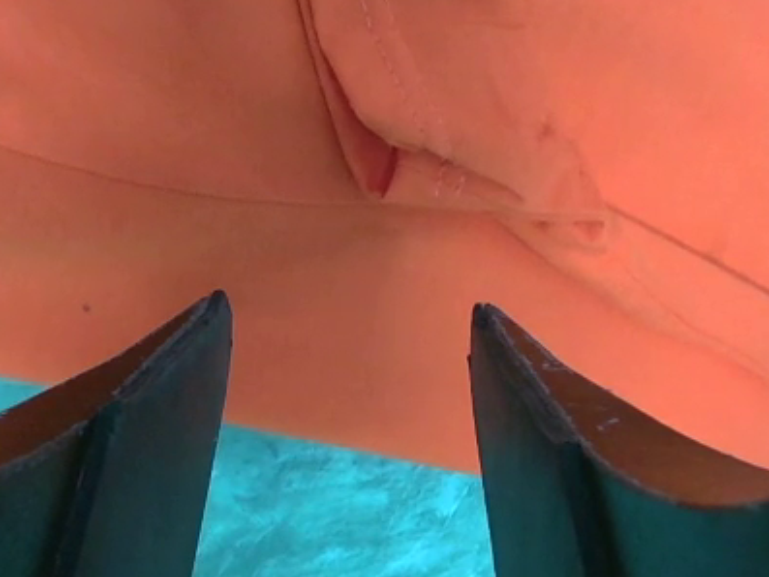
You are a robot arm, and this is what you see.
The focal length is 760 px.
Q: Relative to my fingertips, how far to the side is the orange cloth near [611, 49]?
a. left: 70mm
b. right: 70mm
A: b.
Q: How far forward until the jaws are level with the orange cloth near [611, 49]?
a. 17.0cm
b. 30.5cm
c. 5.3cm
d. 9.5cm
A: d.
